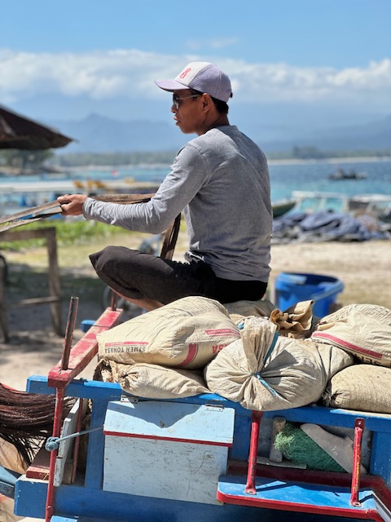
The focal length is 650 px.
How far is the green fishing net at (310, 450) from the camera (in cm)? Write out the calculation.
Edges: (286, 422), (339, 472)
Physical span ≈ 25.6 cm
Apparent span = √((339 − 286)² + (472 − 422)²) = 73 px
Depth = focal length × physical span ÷ apparent span = 650 × 25.6 ÷ 73 = 227.9 cm
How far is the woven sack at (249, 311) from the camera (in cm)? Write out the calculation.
Edges: (228, 314), (273, 306)
Physical span ≈ 22.1 cm
Apparent span = √((273 − 228)² + (314 − 306)²) = 46 px
Depth = focal length × physical span ÷ apparent span = 650 × 22.1 ÷ 46 = 312.3 cm
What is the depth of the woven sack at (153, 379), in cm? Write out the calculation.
Edges: (97, 376), (209, 390)
Physical span ≈ 39.5 cm
Apparent span = √((209 − 97)² + (390 − 376)²) = 113 px
Depth = focal length × physical span ÷ apparent span = 650 × 39.5 ÷ 113 = 227.2 cm
